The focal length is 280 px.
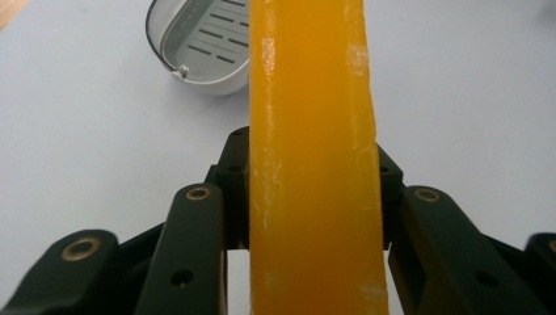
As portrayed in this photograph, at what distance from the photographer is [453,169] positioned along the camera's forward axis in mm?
222

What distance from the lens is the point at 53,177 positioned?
23.5 centimetres

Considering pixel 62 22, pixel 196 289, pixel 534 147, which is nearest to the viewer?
pixel 196 289

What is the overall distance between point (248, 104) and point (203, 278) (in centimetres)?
20.0

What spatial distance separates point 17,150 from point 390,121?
314mm

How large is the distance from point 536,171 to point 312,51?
0.24 m

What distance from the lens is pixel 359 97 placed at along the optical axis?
77 mm

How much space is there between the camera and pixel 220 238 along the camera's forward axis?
0.06m

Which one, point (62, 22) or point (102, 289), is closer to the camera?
point (102, 289)

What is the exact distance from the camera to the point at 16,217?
22.9cm

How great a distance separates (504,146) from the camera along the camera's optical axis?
224 mm

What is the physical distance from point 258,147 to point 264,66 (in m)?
0.02

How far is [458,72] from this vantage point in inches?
9.34

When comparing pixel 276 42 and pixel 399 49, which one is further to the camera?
pixel 399 49

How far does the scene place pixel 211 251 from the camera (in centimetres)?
5.8

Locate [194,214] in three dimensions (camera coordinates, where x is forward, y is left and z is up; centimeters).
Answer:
(6.9, 2.0, -1.4)

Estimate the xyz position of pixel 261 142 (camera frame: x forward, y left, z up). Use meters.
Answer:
(0.075, 0.004, 0.004)

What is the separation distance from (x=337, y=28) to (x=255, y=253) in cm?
6.5

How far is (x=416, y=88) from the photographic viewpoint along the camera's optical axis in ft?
0.77

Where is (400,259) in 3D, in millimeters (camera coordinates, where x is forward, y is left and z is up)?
(76, -33, -28)

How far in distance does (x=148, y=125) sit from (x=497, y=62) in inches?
11.84

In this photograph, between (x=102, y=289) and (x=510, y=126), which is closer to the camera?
(x=102, y=289)

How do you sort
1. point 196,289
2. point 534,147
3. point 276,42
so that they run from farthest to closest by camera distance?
point 534,147 → point 276,42 → point 196,289
